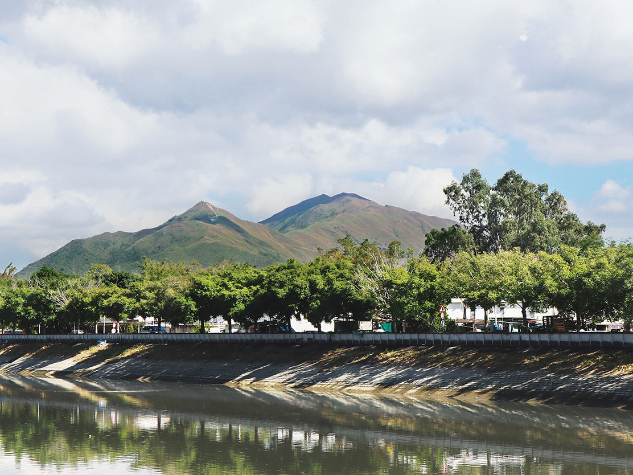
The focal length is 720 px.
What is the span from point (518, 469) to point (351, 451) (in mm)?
10774

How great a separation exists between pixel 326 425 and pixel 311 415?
18.0ft

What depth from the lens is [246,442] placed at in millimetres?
50015

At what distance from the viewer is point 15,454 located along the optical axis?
153 ft

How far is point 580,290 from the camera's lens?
240 ft

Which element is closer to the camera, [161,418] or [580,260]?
[161,418]

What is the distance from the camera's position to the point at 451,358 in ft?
251

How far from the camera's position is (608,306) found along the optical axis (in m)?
72.6

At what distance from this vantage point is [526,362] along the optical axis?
7020cm

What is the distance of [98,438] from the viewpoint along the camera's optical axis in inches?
2072

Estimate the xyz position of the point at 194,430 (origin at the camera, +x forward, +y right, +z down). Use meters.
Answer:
(55.55, -9.31, 14.77)

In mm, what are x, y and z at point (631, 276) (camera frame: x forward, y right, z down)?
(67003, 29402, 3639)

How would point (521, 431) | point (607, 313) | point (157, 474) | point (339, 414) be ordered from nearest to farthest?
point (157, 474), point (521, 431), point (339, 414), point (607, 313)

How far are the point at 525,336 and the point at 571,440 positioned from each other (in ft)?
86.0

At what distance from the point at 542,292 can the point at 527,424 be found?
23928mm

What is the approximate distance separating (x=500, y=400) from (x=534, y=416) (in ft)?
28.4

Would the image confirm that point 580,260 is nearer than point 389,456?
No

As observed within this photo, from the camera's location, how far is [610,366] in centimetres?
6399

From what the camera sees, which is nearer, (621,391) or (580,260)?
(621,391)

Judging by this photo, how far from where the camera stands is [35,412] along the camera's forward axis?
6784cm

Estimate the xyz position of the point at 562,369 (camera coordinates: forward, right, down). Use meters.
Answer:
(66.85, 22.89, 12.25)

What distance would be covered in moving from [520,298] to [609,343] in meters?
11.7

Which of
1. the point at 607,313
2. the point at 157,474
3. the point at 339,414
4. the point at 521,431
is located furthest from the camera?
the point at 607,313
